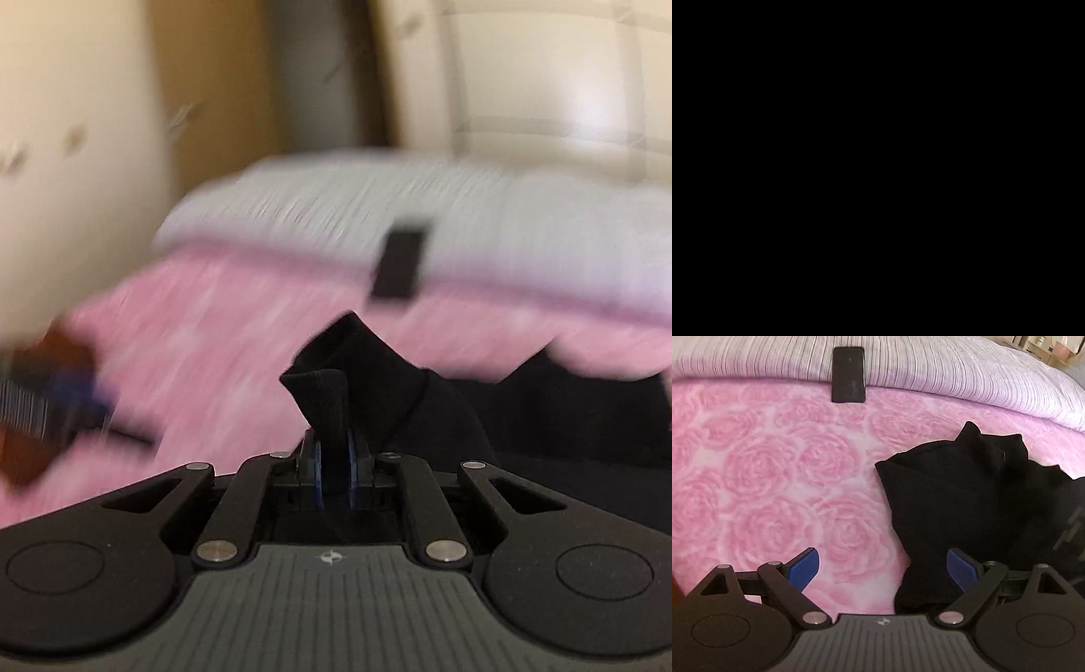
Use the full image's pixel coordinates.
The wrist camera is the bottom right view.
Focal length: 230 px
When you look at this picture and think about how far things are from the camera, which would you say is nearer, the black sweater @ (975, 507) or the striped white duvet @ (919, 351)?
The black sweater

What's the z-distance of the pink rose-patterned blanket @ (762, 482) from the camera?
31.1 centimetres

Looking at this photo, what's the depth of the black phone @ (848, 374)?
47.3 centimetres

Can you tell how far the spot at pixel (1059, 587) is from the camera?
6.6 centimetres

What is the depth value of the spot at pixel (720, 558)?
22.8 centimetres

